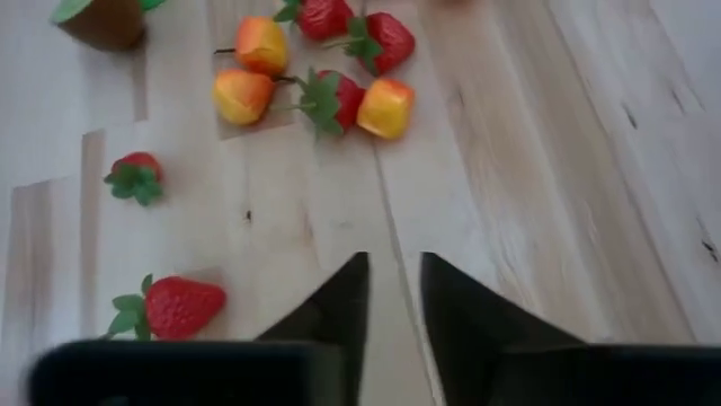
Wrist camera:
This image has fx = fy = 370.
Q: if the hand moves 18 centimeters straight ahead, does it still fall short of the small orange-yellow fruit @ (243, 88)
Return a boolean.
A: False
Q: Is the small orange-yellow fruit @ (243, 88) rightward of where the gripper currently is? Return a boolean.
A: False
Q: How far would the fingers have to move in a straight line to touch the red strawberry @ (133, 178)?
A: 16.2 centimeters
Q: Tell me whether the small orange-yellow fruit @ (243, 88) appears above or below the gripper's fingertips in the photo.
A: Above
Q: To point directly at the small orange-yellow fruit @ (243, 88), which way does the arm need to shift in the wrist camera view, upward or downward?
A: Up
